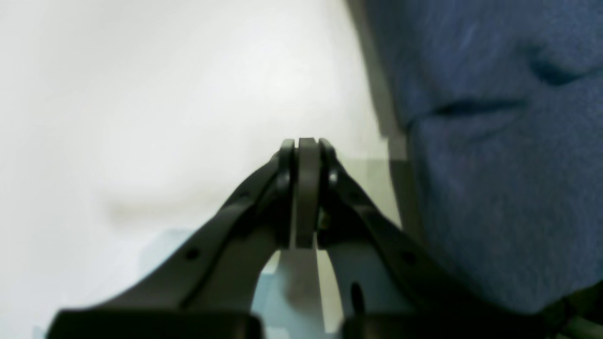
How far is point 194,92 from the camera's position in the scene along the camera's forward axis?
127 millimetres

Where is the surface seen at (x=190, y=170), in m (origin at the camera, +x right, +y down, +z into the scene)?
(-0.059, -0.001, 0.129)

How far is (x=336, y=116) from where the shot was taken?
0.453 feet

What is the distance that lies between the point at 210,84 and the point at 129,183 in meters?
0.06

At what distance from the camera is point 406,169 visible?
0.15 meters

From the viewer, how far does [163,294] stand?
5.0cm

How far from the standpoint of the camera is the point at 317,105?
136 mm

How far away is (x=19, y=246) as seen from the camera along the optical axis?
121mm

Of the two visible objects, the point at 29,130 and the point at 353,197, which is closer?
the point at 353,197

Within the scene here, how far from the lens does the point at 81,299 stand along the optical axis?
126 mm

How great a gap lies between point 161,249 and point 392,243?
4.62 inches

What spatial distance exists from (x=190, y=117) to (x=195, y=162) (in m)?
0.02

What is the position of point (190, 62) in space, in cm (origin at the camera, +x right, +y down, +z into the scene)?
(-5.7, -5.4, 12.6)

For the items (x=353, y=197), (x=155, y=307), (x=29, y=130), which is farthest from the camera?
(x=29, y=130)

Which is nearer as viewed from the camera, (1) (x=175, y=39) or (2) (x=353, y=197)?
(2) (x=353, y=197)

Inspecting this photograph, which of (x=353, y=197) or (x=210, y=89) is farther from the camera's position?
(x=210, y=89)

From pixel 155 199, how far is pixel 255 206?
0.08m

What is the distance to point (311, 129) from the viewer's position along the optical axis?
5.37 inches

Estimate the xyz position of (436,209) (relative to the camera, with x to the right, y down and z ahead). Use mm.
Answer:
(67, 19, 130)

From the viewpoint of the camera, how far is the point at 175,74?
12.5 cm

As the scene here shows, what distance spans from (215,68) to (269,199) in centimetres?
8.1

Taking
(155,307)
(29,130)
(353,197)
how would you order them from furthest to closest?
(29,130)
(353,197)
(155,307)

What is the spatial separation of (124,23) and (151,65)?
2.2 centimetres
